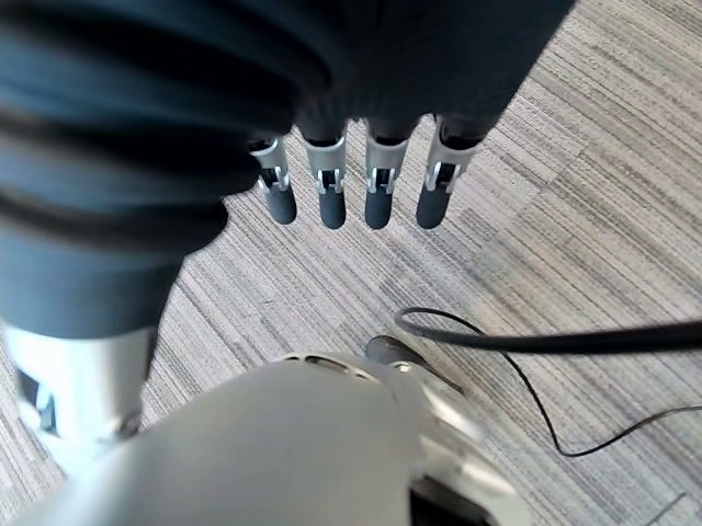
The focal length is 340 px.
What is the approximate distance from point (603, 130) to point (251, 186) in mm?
788

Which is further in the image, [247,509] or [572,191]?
[572,191]

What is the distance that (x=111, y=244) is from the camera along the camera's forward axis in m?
0.069

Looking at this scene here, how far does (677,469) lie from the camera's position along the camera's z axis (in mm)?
532

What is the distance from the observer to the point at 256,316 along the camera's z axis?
29.60 inches

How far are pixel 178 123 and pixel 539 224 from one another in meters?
0.694

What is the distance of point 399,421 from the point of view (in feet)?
0.667

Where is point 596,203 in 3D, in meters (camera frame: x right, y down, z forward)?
(0.459, -0.135, 0.611)

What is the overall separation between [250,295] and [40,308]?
69.9 centimetres

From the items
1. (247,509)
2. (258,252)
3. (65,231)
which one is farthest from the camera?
(258,252)

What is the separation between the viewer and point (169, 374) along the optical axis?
2.595 ft

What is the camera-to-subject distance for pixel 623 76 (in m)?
0.640

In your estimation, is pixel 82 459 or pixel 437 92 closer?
pixel 437 92

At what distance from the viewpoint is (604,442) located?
55.9cm

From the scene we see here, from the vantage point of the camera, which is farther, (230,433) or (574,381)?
(574,381)

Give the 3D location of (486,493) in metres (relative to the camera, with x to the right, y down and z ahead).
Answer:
(0.092, 0.130, 0.211)

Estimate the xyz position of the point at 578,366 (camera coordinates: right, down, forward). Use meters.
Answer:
(0.408, 0.144, 0.581)

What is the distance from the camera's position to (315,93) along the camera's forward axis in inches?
2.93

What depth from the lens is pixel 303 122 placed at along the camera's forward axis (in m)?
0.097

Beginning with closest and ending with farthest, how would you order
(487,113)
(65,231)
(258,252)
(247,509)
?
(65,231) < (487,113) < (247,509) < (258,252)

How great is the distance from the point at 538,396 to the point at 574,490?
0.153 metres

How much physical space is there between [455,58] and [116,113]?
67 mm

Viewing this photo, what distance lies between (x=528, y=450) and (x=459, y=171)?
0.603m
